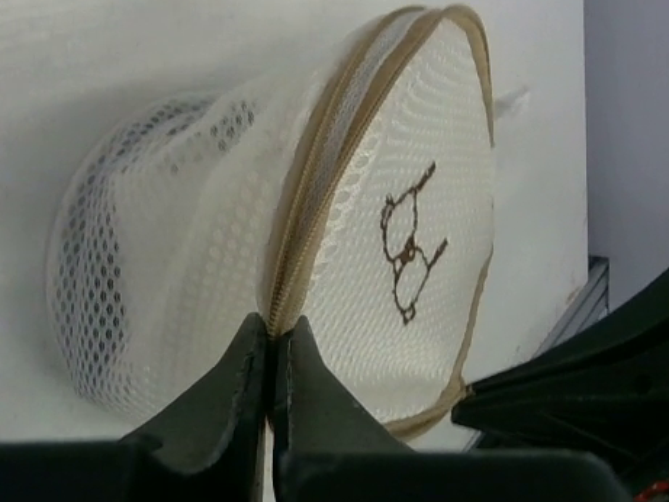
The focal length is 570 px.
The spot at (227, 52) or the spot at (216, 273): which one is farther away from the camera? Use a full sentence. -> Of the pair the spot at (227, 52) and the spot at (216, 273), the one farther out is the spot at (227, 52).
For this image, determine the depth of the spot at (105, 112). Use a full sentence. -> From the lens, the spot at (105, 112) is about 0.219 meters away.
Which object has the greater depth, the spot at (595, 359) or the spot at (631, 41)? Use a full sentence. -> Looking at the spot at (595, 359) and the spot at (631, 41), the one further back is the spot at (631, 41).
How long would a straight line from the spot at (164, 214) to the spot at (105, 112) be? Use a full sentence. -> The Euclidean distance from the spot at (164, 214) to the spot at (105, 112) measures 0.066 meters.
